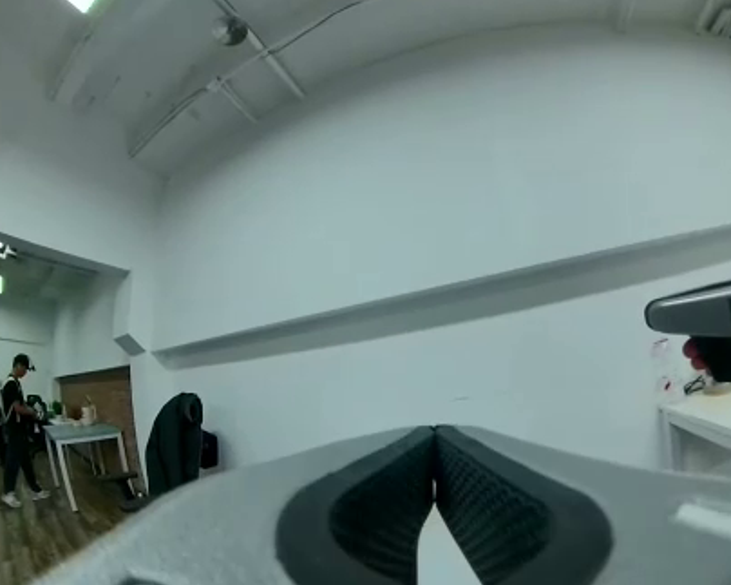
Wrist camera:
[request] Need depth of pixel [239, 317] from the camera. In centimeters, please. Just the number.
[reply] 164.3
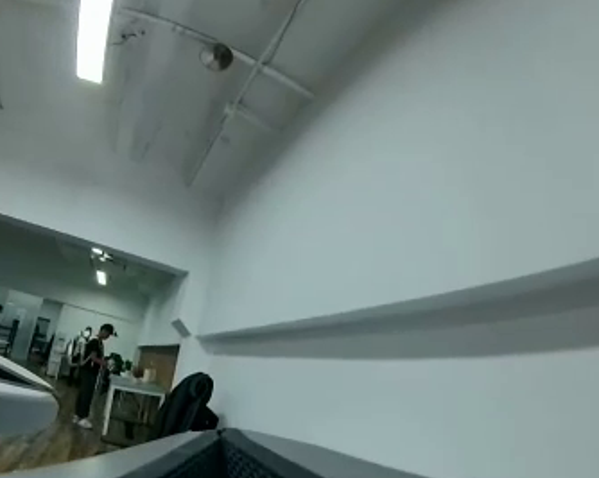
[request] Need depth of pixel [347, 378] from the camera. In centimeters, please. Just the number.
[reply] 106.9
